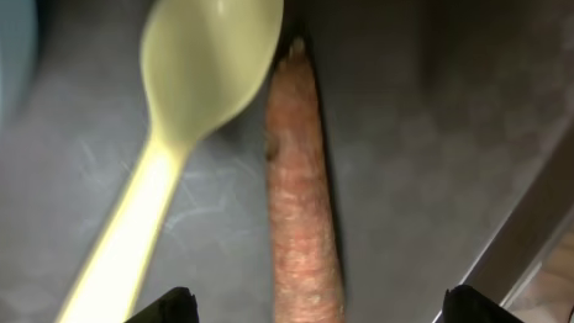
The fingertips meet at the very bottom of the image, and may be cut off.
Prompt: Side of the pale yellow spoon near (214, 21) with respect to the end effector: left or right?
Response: Left.

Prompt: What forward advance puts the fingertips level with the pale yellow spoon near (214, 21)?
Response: 41 mm.

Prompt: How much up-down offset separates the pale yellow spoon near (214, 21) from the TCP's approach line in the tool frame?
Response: Up 60 mm.

